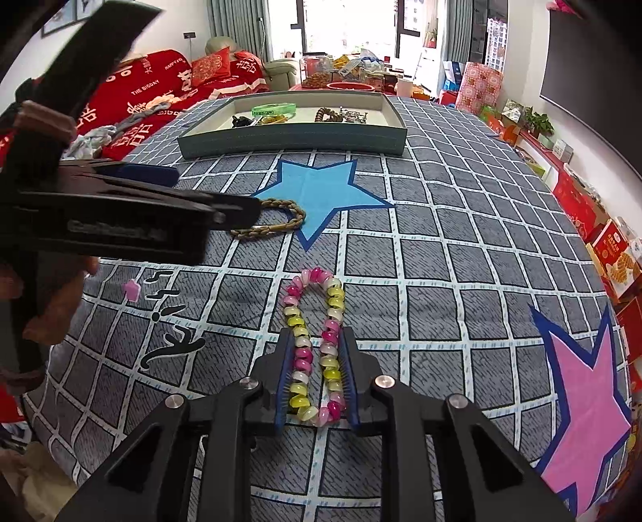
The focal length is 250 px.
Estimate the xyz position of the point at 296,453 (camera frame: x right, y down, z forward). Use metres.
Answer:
(-0.008, 0.085, 0.095)

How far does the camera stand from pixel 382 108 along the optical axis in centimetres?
36.8

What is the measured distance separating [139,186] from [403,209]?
18.9 centimetres

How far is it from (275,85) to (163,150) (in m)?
2.40

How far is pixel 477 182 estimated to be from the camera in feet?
0.75

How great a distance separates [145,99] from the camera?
3.723 feet

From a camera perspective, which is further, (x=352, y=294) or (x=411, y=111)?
(x=411, y=111)

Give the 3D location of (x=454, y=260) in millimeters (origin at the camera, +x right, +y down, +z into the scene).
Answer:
(104, -10, 162)

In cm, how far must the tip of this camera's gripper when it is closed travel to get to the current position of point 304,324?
1.2

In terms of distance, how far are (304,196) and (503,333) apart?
19.0 centimetres

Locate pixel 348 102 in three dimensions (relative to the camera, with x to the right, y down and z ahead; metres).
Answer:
(0.064, -0.315, 0.372)

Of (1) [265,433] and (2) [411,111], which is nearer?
(1) [265,433]

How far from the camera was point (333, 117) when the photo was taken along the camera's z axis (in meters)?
0.30

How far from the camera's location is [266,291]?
0.15 m

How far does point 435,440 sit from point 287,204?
7.21 inches

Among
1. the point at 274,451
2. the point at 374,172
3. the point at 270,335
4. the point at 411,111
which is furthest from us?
the point at 411,111

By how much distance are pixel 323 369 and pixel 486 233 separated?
18.1 centimetres

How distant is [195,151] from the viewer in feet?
0.89

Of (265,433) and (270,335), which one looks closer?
(265,433)

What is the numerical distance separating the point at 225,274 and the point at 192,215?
0.09 m

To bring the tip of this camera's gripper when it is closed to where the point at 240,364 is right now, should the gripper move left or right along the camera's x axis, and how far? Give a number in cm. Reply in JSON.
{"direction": "left", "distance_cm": 4.1}

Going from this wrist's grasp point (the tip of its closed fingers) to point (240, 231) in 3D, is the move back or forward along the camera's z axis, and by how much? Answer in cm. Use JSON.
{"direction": "forward", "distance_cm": 4.8}

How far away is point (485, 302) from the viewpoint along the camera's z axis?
13.6 centimetres

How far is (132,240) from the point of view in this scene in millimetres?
71

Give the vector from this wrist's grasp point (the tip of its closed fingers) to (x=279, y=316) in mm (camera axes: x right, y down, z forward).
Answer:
(-21, -12, 11)

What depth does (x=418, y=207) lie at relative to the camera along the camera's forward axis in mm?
196

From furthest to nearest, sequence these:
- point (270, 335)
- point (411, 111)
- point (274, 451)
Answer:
point (411, 111), point (270, 335), point (274, 451)
